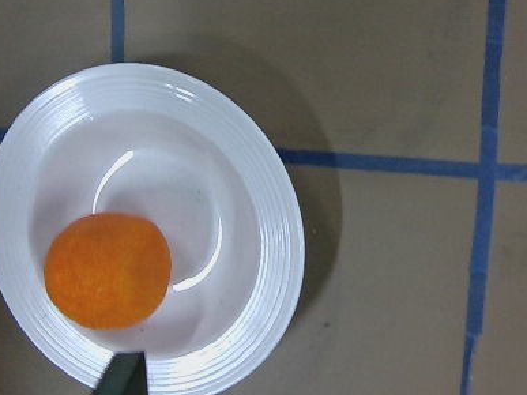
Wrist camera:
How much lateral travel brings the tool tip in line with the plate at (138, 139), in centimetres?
left by 11.3
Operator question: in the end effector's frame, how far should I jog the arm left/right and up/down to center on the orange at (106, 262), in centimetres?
left by 12.2, then down by 4.3
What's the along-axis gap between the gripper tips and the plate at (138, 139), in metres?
0.262
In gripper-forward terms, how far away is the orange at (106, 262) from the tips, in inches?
8.5
